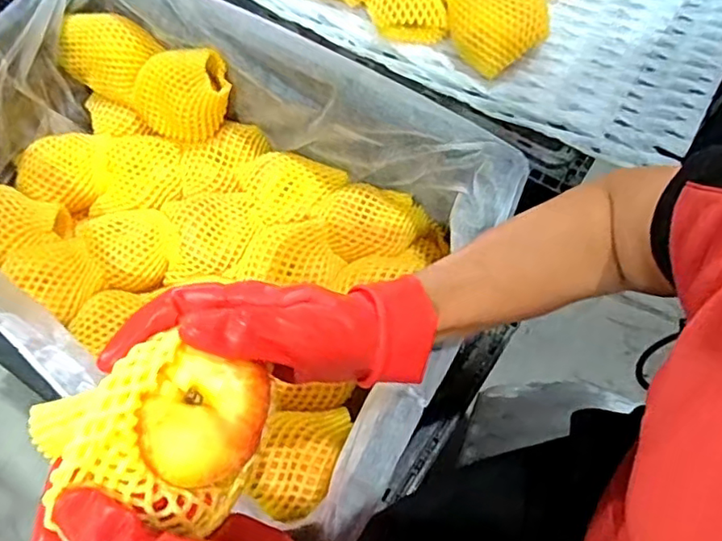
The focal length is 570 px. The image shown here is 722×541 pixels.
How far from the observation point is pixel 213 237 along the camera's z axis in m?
0.560

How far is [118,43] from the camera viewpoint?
0.568 m

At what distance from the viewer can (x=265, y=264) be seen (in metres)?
0.529

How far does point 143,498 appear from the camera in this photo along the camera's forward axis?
9.97 inches

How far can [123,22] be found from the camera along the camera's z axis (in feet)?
1.864

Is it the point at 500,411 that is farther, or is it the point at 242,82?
the point at 500,411

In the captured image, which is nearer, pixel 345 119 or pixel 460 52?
pixel 345 119

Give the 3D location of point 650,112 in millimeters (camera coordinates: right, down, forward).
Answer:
(267, -148, 545)

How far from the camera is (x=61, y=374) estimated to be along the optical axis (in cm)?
37.0

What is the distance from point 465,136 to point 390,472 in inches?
10.46

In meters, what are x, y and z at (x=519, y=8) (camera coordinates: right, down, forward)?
(0.147, -0.247, 0.536)

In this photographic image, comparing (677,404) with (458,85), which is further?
(458,85)

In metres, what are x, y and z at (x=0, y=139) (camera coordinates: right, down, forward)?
(-0.369, -0.134, 0.551)

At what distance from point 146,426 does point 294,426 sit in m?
0.213

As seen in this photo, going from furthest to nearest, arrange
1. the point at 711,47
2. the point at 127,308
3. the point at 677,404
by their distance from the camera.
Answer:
1. the point at 711,47
2. the point at 127,308
3. the point at 677,404

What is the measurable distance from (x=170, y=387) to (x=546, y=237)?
253mm

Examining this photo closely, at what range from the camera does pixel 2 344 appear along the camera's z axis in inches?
14.73

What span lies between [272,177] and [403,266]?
0.545 feet

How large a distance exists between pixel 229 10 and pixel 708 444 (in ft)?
1.608

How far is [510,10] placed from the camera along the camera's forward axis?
0.536 meters

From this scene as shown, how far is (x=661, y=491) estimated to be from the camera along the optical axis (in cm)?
29.4

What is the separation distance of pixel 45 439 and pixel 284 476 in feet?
0.731

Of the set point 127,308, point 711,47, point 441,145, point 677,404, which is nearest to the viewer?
point 677,404
